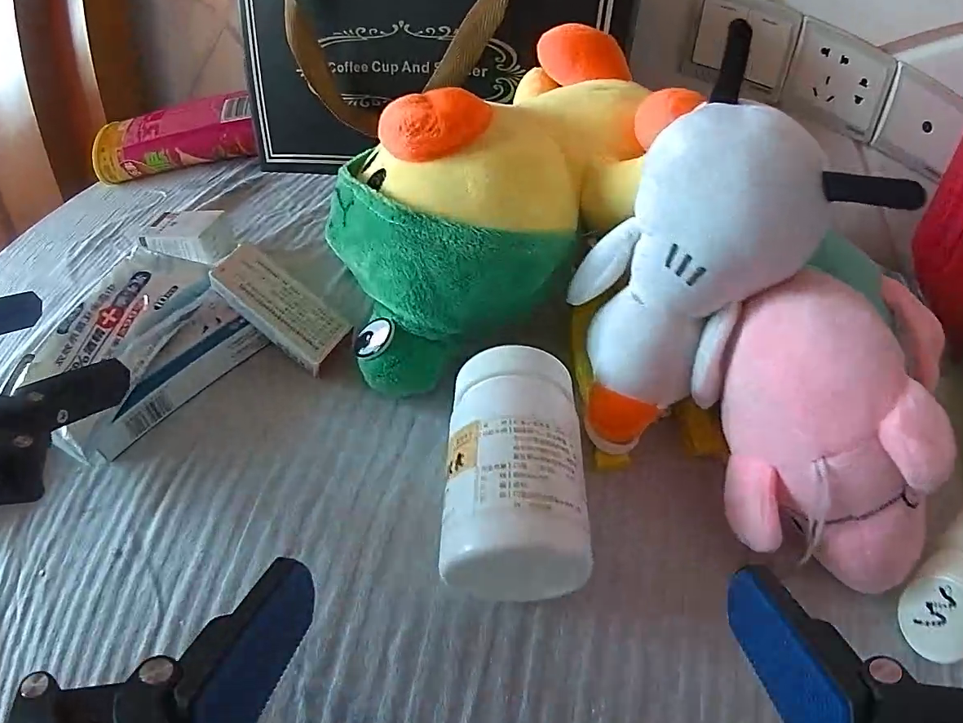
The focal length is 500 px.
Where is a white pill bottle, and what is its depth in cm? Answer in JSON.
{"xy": [515, 521], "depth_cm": 13.2}
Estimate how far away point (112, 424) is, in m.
0.170
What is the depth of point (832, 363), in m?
0.124
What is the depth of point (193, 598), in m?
0.148
